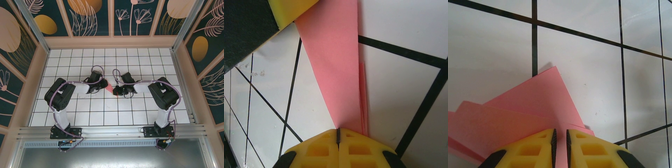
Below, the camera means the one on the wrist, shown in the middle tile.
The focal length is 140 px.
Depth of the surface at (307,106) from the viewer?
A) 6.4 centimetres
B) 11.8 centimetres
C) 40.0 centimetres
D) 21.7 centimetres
B) 11.8 centimetres

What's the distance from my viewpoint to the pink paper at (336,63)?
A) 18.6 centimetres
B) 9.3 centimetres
B) 9.3 centimetres

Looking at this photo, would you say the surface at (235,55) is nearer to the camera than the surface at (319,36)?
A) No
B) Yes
B) Yes

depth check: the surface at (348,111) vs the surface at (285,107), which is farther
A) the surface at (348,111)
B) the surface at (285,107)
B) the surface at (285,107)

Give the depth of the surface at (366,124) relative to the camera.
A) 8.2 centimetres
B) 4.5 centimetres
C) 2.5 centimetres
A) 8.2 centimetres

